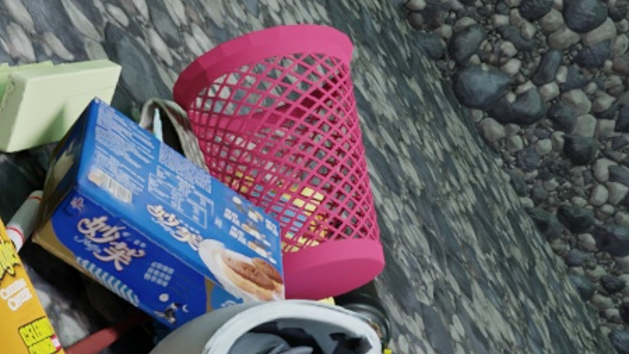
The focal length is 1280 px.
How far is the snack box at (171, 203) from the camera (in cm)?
106.1
